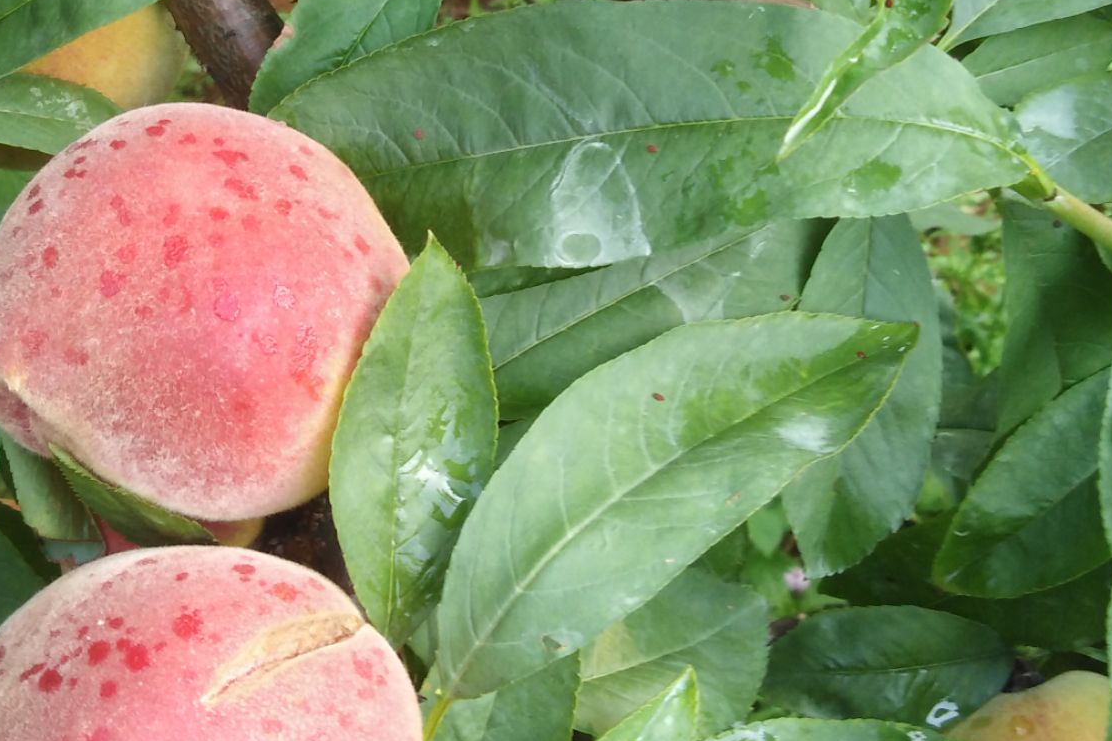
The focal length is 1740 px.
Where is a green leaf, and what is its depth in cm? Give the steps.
Pixel: (638, 131)
Opposite edges: (286, 117), (1005, 124)
Apparent size = sqrt((1005 - 286)^2 + (124 - 117)^2) = 719 px
Physical size ≈ 11.0 cm
Distance = focal length * physical size / apparent size = 1740 * 11.0 / 719 = 26.6 cm
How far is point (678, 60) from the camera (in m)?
0.267
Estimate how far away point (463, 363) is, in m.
0.257
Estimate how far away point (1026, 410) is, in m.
0.348
